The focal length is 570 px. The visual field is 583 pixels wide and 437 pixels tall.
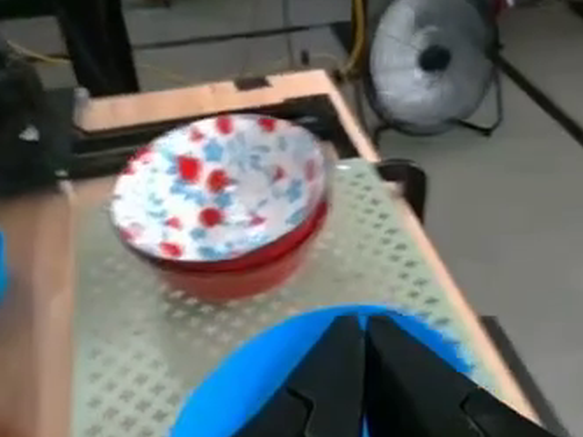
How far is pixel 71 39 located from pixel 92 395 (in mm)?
927

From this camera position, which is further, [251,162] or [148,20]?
[148,20]

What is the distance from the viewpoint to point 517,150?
7.283 feet

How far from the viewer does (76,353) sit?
31.4 centimetres

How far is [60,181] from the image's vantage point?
65.0cm

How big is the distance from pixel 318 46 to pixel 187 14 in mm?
882

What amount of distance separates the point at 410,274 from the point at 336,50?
2792mm

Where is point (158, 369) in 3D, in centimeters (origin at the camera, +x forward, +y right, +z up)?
(30.4, -7.1, -8.1)

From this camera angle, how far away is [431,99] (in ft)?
6.985

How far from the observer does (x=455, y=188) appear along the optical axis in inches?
80.55

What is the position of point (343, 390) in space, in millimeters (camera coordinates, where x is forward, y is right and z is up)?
(72, 7, -22)

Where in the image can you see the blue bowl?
(267, 388)

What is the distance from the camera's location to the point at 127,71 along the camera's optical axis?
5.034 feet

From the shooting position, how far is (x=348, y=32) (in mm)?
3152

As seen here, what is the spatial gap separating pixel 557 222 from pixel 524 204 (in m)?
0.130

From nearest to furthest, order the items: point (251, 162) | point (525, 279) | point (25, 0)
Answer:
point (251, 162) < point (25, 0) < point (525, 279)

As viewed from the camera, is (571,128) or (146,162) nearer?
(146,162)

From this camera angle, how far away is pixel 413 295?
0.338m
